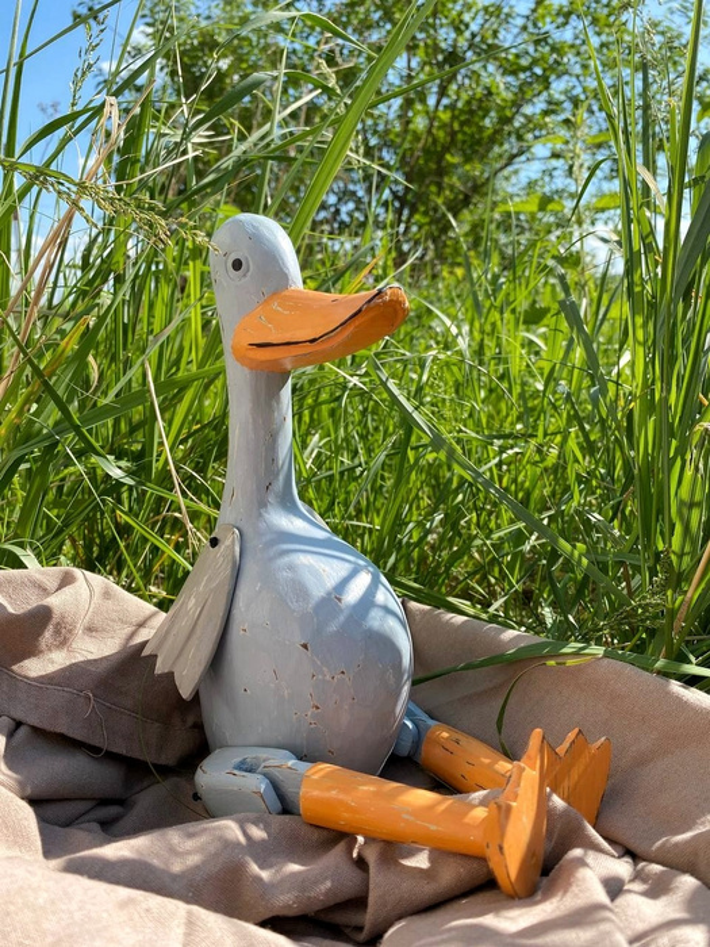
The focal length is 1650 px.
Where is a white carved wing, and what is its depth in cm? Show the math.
Position in the image: (198, 613)
Edge pixels: (177, 689), (231, 526)
Size in the image = √((231 − 177)² + (689 − 526)²) = 172 px
Physical size ≈ 8.1 cm
Depth = focal length × physical size ÷ size in the image = 1650 × 8.1 ÷ 172 = 77.7 cm
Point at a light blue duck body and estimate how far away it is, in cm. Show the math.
Position in the image: (286, 572)
Edge pixels: (233, 219), (310, 759)
Size in the image = √((310 − 233)² + (759 − 219)²) = 545 px
Physical size ≈ 25.5 cm
Depth = focal length × physical size ÷ size in the image = 1650 × 25.5 ÷ 545 = 77.2 cm
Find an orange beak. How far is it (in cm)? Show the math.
Position in the image: (315, 326)
Edge pixels: (231, 345), (409, 306)
Size in the image = √((409 − 231)² + (345 − 306)²) = 182 px
Physical size ≈ 8.2 cm
Depth = focal length × physical size ÷ size in the image = 1650 × 8.2 ÷ 182 = 74.3 cm
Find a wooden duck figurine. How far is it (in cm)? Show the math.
Position in the image: (322, 614)
Edge pixels: (214, 241), (517, 896)
Size in the image = √((517 − 214)² + (896 − 241)²) = 722 px
Physical size ≈ 33.4 cm
Depth = focal length × physical size ÷ size in the image = 1650 × 33.4 ÷ 722 = 76.3 cm
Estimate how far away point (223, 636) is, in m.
0.773
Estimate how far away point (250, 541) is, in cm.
78.5
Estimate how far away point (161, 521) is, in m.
0.973
